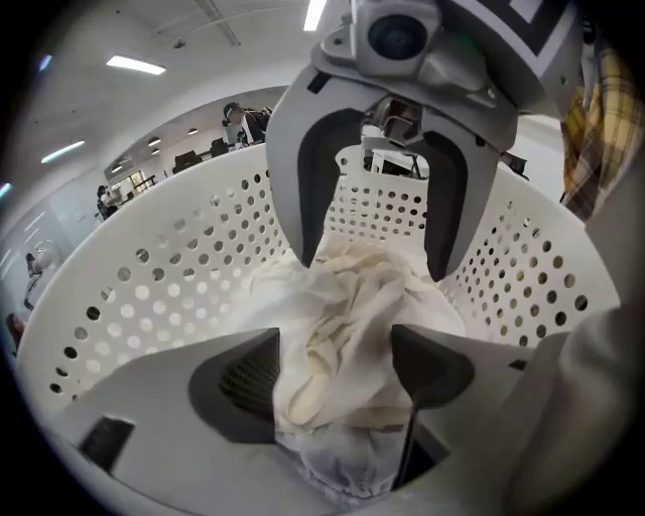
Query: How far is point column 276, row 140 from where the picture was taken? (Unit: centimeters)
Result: The depth is 7.3 cm.
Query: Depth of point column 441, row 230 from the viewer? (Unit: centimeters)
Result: The camera is 9.4 cm from point column 441, row 230.
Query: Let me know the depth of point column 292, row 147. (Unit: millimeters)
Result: The depth is 73 mm.
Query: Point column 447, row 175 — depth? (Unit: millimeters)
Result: It's 81 mm away.
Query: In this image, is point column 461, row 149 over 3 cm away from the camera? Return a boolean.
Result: true
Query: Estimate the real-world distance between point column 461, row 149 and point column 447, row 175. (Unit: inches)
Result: roughly 0.8 in
